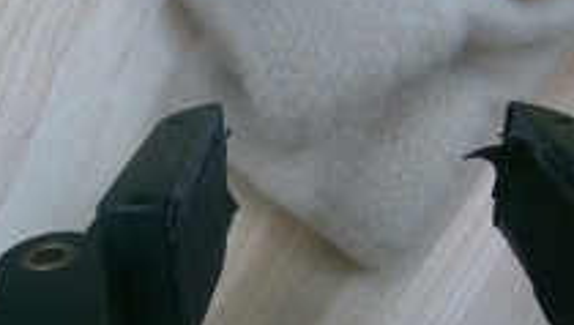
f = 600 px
<question>Which of the two, the spot at pixel (157, 135) or the spot at pixel (12, 124), is further from the camera?</question>
<answer>The spot at pixel (12, 124)</answer>
<question>Which is at less depth: the spot at pixel (394, 198) or the spot at pixel (157, 225)?</question>
<answer>The spot at pixel (157, 225)</answer>
<question>camera to the spot at pixel (403, 99) longer than camera to the spot at pixel (102, 4)?</question>
<answer>No</answer>
<question>The spot at pixel (12, 124) and the spot at pixel (157, 135): distance?</question>
<answer>78mm</answer>
<question>Checking: how far is the spot at pixel (367, 320) from my camera right now?</question>
<answer>150mm</answer>
<question>How far apart are the spot at pixel (102, 4) and the spot at pixel (394, 198) in real space, point to point?</question>
<answer>98mm</answer>
